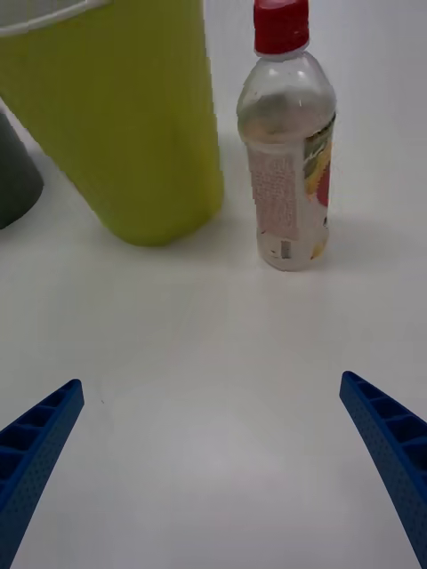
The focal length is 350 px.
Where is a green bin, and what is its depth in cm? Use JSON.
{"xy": [133, 133], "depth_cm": 28.4}
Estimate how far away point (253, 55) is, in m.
0.62
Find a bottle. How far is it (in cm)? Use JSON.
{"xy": [287, 160], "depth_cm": 24.0}
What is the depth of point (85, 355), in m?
0.33
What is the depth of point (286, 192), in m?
0.26
